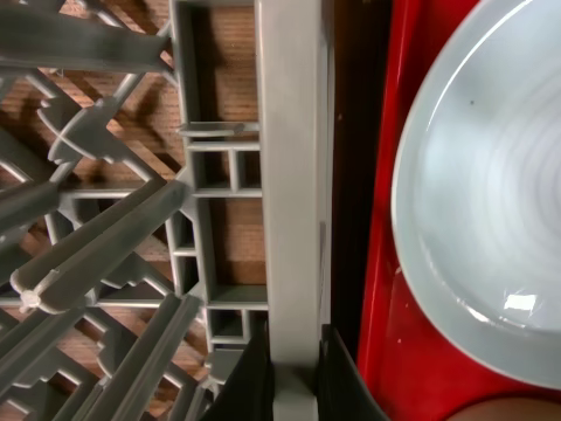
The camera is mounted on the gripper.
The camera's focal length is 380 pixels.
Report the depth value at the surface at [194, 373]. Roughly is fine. From the viewpoint of this photo, the surface at [194, 373] is 20 cm away.
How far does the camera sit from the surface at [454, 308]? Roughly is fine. The camera is separated from the surface at [454, 308] by 17 cm.
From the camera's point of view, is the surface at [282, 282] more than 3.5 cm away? yep
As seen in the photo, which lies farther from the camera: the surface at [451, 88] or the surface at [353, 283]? From the camera's viewpoint, the farther of the surface at [451, 88] and the surface at [353, 283] is the surface at [353, 283].
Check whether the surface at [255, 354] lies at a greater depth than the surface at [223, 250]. nope
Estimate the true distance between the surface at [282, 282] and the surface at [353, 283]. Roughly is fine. The estimated distance from the surface at [353, 283] to the surface at [282, 282] is 11 cm.
